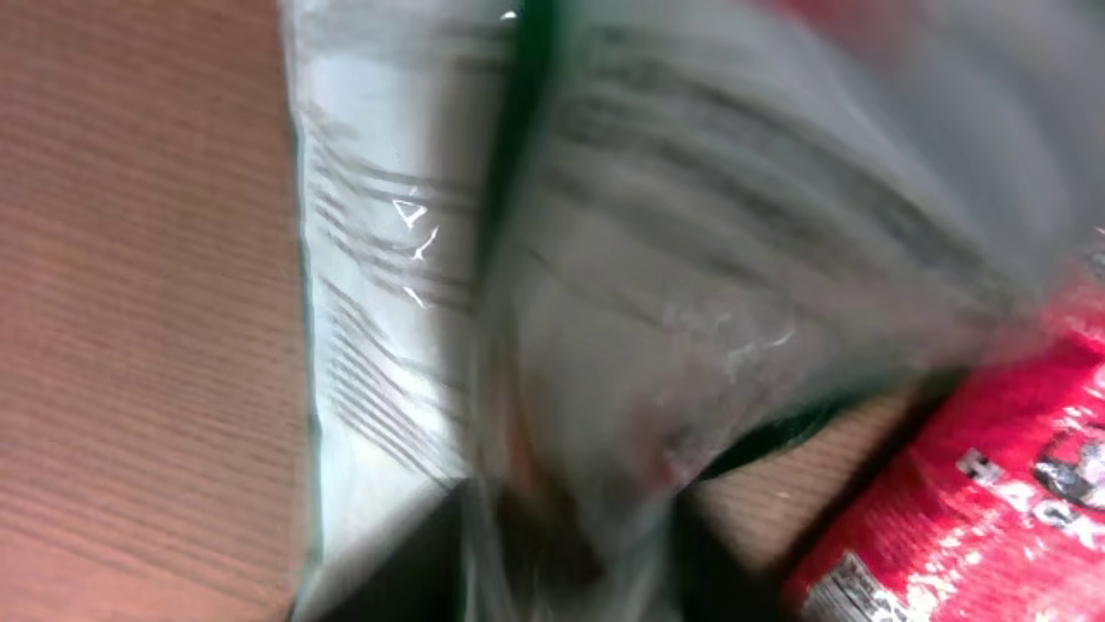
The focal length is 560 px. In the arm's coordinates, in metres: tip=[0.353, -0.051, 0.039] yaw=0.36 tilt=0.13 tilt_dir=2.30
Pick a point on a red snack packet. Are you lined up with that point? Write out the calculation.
Red snack packet: pixel (969, 541)
Spot straight below the gripper: (557, 386)
Offset right in the image ≈ 0.090 m
Offset up in the image ≈ -0.021 m
Image right, in the arm's axes = (cos(yaw), sin(yaw)) = (cos(0.36), sin(0.36)) = (0.936, 0.352)
Image up, in the arm's axes = (-sin(yaw), cos(yaw)) = (-0.352, 0.936)
Move = offset right × image right + offset up × image up = 0.090 × (0.936, 0.352) + (-0.021) × (-0.352, 0.936) = (0.092, 0.012) m
Goal = tip + move = (0.353, -0.051) + (0.092, 0.012) = (0.445, -0.039) m
Distance to move = √(0.092² + 0.012²) = 0.093 m
Lined up (within 0.02 m)? 0.093 ≥ 0.02, so no
